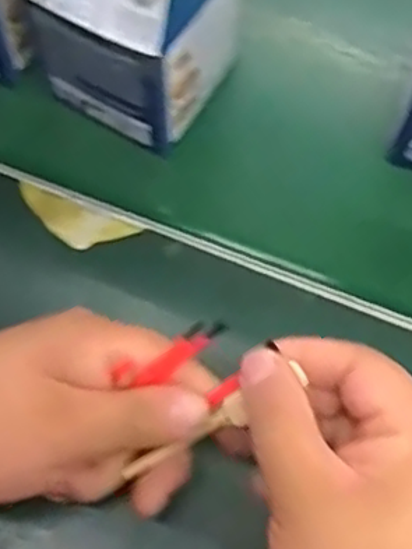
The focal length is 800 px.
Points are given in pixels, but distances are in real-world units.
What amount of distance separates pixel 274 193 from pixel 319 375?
18.3 centimetres

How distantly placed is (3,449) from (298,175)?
24.1 centimetres

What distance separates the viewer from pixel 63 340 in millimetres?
324

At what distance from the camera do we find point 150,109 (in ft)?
1.288

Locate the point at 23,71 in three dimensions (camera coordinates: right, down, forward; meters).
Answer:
(-0.103, -0.114, 0.440)

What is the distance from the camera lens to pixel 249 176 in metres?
0.473

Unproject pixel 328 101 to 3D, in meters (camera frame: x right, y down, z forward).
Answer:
(0.071, -0.101, 0.451)

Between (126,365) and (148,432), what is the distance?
0.027m

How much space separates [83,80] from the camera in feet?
1.340

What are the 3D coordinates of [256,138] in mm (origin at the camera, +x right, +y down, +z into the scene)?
(30, -80, 463)

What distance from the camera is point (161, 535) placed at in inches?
14.98

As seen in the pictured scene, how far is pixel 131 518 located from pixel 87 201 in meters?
0.160

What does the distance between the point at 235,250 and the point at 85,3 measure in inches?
5.72

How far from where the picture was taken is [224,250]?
0.417m

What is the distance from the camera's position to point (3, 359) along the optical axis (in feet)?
1.049

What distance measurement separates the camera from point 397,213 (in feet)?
1.537

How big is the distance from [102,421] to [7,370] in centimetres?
4.2

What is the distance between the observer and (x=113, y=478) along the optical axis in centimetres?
34.4
